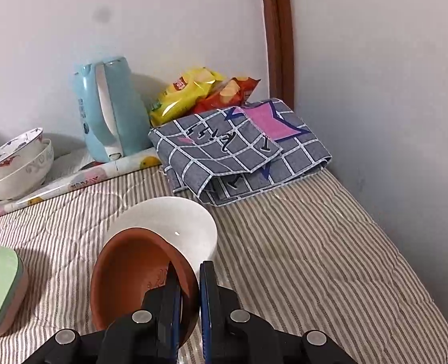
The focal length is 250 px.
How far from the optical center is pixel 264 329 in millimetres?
68

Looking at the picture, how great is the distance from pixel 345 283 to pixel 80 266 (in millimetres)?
339

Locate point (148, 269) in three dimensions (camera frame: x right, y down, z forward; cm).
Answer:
(-4.0, 4.8, 12.4)

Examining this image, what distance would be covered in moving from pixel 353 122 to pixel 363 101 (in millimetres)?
58

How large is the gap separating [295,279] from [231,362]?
222 mm

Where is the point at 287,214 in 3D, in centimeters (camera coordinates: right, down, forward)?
(9.0, 4.4, 33.8)

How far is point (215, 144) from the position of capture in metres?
0.41

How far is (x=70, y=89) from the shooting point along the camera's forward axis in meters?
0.47

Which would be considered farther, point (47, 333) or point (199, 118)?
point (199, 118)

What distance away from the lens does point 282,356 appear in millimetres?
56

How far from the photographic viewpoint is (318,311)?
0.23 m

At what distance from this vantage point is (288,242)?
0.30 meters

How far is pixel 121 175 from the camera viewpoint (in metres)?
0.43

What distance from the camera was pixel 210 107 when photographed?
48.3 centimetres

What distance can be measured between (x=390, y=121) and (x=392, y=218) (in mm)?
186

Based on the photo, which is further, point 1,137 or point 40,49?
point 1,137

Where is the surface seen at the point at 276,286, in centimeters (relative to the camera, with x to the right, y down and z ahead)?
(6.1, 11.5, 25.4)

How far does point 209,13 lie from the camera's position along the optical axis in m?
0.50

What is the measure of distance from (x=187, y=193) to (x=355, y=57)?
41.0 cm

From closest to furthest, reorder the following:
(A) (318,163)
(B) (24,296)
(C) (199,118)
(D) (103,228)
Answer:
(B) (24,296), (D) (103,228), (A) (318,163), (C) (199,118)

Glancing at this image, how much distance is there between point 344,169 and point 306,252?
325mm

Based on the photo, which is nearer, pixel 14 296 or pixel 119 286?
pixel 119 286

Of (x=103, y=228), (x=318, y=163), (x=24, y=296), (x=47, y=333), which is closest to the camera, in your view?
(x=47, y=333)
